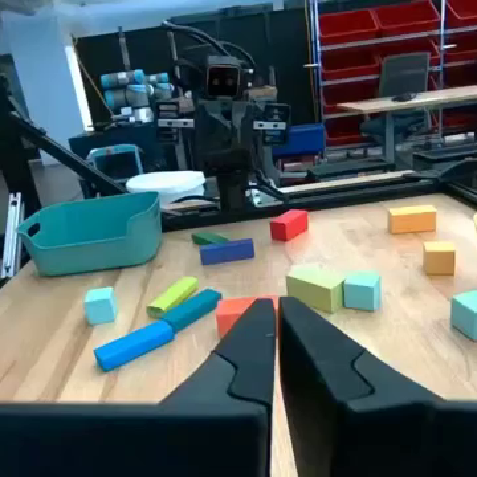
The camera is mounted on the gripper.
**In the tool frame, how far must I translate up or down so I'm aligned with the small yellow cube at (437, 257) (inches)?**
The gripper's vertical error to the small yellow cube at (437, 257), expressed in its own frame, is 5.1 inches down.

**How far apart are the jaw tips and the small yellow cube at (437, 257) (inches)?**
The distance separating the small yellow cube at (437, 257) from the fingertips is 16.9 inches.

